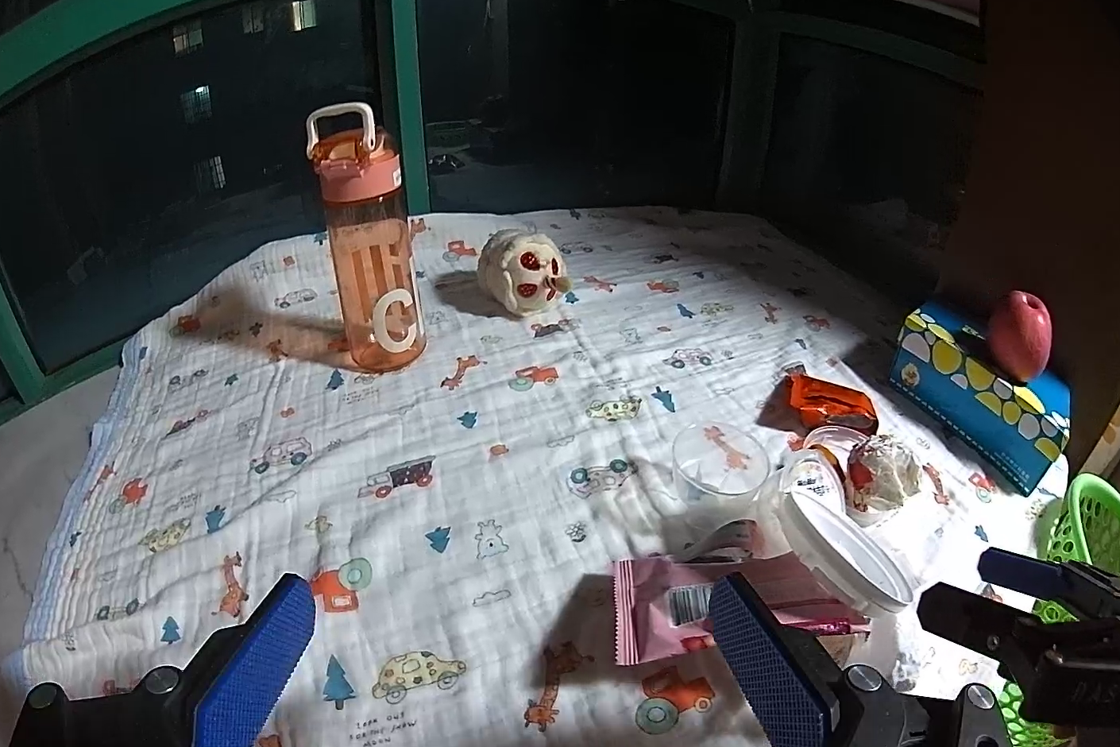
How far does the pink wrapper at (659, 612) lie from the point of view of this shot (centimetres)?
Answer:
Approximately 21.7 centimetres.
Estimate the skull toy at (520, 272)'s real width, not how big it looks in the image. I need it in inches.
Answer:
Something like 3.7 inches.
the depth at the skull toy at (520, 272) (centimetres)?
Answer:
46.0 centimetres, roughly.
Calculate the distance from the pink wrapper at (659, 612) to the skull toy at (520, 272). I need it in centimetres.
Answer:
That's roughly 35.1 centimetres.
